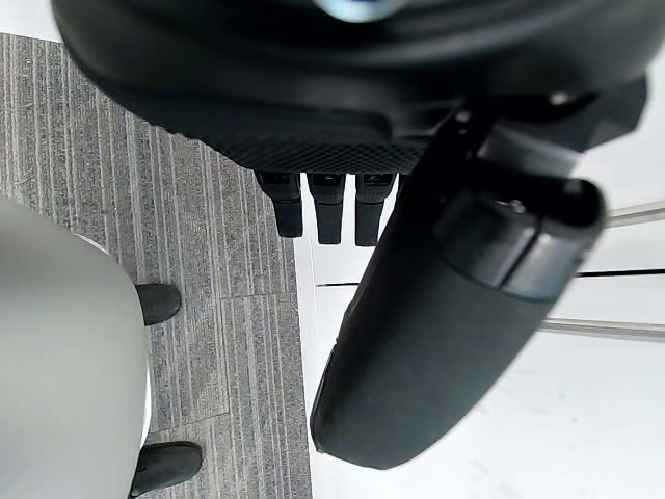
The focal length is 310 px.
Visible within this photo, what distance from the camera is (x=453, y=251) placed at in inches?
1.80

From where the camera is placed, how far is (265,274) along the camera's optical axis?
62.5 centimetres

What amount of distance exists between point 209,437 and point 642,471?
0.601 m

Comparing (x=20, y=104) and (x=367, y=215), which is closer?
(x=367, y=215)

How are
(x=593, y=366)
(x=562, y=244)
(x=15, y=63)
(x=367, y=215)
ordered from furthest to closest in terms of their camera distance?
1. (x=15, y=63)
2. (x=593, y=366)
3. (x=367, y=215)
4. (x=562, y=244)

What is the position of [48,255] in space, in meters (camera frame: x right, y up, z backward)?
(-0.149, 0.004, -0.153)

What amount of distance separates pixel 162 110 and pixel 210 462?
0.670 m

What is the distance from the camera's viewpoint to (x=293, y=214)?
0.497ft

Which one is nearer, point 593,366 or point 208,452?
point 593,366

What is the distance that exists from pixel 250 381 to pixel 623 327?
578mm

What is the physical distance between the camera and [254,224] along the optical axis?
619 millimetres

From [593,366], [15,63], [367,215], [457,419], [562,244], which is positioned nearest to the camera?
[562,244]

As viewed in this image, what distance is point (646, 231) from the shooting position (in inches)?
6.76

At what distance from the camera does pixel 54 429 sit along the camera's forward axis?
0.428 feet

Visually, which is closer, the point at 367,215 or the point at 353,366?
the point at 353,366

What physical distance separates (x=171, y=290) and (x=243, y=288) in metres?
0.122

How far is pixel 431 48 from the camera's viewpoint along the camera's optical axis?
38mm

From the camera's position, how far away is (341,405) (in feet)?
0.211

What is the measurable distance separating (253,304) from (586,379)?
20.95 inches

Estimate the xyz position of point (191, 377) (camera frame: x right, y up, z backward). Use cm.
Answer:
(-27.6, -20.3, -55.1)

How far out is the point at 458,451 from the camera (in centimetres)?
29.8

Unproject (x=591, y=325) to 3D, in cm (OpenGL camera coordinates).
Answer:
(15.5, -3.9, -19.5)

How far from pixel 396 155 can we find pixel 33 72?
27.37 inches
